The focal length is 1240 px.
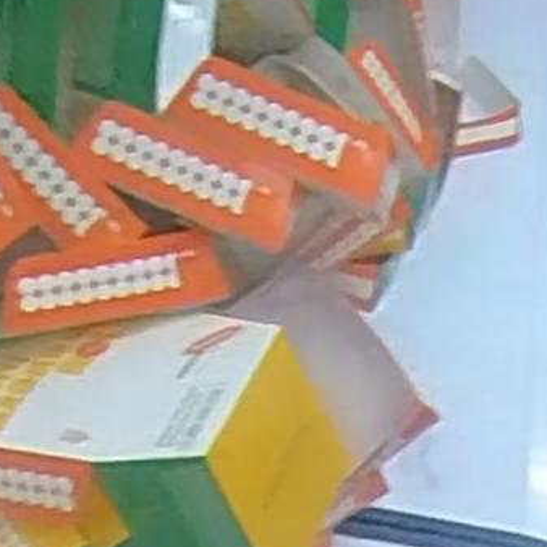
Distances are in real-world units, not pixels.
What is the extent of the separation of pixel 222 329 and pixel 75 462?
9.8 cm

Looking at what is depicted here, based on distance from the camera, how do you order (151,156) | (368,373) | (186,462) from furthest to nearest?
(368,373) > (151,156) > (186,462)

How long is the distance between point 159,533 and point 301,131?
7.38 inches

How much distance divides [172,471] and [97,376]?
7.1 centimetres

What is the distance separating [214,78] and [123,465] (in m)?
0.18

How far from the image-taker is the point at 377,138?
55.9cm

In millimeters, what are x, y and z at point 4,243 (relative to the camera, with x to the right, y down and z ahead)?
(-121, -13, 570)

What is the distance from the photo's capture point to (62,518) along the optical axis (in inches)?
21.23

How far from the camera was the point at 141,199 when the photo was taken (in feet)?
1.89

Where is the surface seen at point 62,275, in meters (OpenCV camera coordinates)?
(-0.095, 0.001, 0.567)

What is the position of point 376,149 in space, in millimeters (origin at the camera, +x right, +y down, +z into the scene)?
(46, -56, 560)

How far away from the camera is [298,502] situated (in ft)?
1.96

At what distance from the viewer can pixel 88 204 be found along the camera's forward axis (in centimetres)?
57.0

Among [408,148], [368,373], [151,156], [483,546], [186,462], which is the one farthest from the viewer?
[408,148]

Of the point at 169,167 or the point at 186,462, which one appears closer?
the point at 186,462

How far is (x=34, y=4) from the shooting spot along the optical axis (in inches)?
23.39

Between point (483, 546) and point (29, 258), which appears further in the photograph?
point (483, 546)

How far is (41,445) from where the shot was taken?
532 millimetres

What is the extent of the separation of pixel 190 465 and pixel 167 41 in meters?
0.25

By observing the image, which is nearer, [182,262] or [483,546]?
[182,262]

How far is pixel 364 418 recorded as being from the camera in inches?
23.91

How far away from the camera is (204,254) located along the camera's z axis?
584 mm

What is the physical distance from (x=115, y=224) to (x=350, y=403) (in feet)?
0.47
